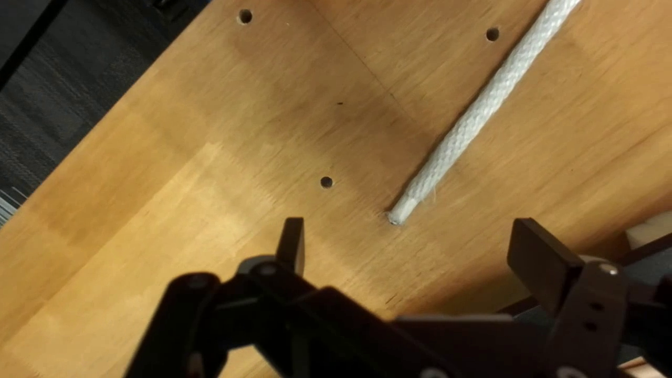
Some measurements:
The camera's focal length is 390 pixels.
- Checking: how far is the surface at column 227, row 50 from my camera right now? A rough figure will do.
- I'd say 28 cm.
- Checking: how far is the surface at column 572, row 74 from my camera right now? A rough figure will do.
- I'd say 28 cm.
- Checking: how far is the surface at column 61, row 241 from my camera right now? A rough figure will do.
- I'd say 31 cm.
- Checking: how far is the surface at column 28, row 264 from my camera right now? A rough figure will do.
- I'd say 32 cm.
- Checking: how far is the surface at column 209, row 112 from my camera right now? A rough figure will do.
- I'd say 29 cm.
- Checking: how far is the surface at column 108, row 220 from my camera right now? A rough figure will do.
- I'd say 31 cm.
